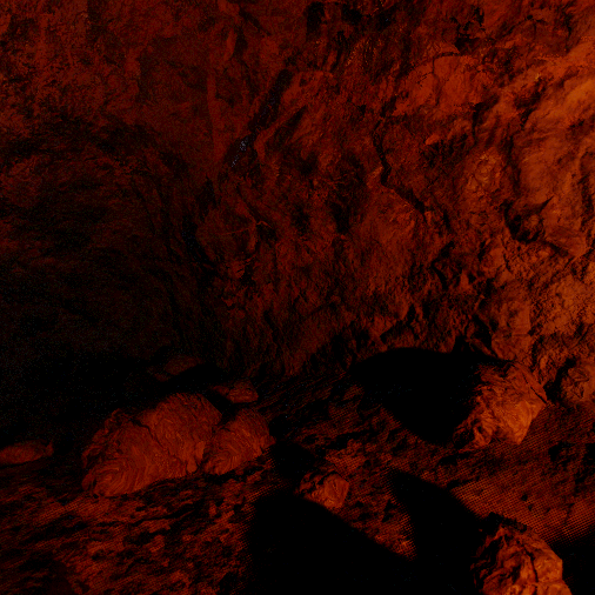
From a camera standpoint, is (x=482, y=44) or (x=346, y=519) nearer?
(x=346, y=519)

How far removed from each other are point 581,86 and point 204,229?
1.80 meters

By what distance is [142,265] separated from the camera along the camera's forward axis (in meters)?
2.43

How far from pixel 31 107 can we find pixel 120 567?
2233 mm

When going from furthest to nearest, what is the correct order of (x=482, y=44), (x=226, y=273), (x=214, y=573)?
1. (x=226, y=273)
2. (x=482, y=44)
3. (x=214, y=573)

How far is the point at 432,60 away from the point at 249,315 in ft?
4.90

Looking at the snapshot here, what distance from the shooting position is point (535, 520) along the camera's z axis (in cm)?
102

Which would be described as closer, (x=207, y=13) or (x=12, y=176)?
(x=207, y=13)

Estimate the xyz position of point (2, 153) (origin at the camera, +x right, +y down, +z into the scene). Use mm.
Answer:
(-1654, -819, 2148)

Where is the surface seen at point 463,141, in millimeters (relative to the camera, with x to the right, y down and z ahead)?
(681, -639, 1458)

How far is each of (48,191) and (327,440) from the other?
6.86 feet

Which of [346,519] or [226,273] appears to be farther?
[226,273]

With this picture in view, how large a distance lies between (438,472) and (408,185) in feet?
3.63

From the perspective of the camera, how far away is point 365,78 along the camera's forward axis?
1628mm

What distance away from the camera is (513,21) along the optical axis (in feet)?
4.43

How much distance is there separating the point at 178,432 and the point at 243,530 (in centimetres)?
37

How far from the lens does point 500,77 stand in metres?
1.39

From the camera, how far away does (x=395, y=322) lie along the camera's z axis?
1662 mm

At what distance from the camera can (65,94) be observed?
2051 mm

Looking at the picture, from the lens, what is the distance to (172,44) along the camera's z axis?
1.89m

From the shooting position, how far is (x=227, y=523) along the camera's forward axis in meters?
1.11

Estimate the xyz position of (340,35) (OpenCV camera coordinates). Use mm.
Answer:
(199, -1213, 1641)

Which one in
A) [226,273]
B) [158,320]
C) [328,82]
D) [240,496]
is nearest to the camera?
[240,496]
